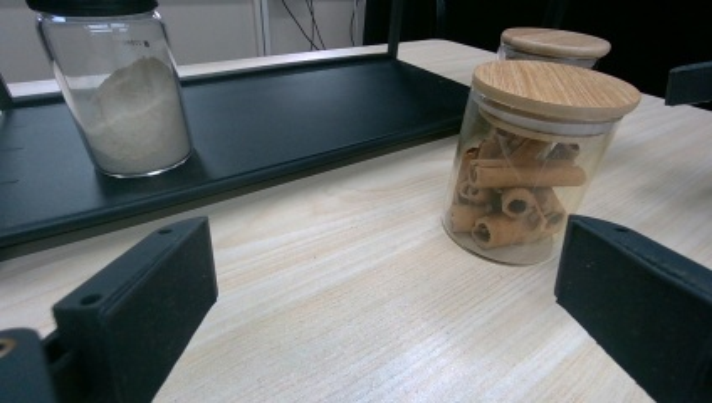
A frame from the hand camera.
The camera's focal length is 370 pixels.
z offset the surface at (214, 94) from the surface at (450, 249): 15 cm
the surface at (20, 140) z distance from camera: 24 cm
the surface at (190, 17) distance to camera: 138 cm
